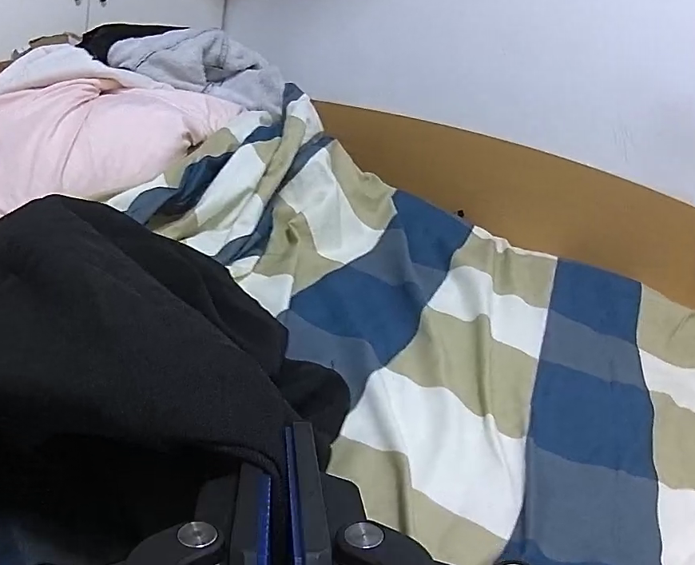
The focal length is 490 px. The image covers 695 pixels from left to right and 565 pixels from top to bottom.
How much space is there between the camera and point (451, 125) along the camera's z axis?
976mm

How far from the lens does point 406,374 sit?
499mm

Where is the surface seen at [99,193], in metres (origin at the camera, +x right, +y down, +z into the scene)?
(-0.317, -0.120, 0.570)

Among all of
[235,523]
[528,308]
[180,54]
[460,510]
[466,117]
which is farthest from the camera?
[466,117]

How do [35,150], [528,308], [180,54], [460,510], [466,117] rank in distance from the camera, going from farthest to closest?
[466,117] → [180,54] → [528,308] → [35,150] → [460,510]

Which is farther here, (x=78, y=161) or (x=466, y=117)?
(x=466, y=117)

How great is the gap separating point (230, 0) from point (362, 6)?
17.58 inches

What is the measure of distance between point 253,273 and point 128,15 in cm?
85.4

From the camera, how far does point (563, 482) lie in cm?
38.2

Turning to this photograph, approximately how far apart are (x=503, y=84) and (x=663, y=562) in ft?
2.799

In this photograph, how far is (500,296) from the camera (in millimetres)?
692

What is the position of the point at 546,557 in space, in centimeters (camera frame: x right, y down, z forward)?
(15.7, 20.0, 30.6)

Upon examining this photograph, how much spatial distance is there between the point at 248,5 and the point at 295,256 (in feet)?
3.001

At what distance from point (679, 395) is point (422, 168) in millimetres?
674

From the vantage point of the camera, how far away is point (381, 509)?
0.326 meters

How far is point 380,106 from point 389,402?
0.796 metres

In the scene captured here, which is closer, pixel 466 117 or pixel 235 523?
pixel 235 523

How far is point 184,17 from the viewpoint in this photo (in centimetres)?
112.3

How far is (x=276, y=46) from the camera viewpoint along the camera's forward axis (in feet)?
3.834

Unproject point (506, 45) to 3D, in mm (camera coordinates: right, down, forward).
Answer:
(328, -467, 861)

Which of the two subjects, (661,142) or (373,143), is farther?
(373,143)

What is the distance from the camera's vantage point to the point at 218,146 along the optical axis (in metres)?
0.679

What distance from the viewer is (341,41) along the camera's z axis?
105.9cm
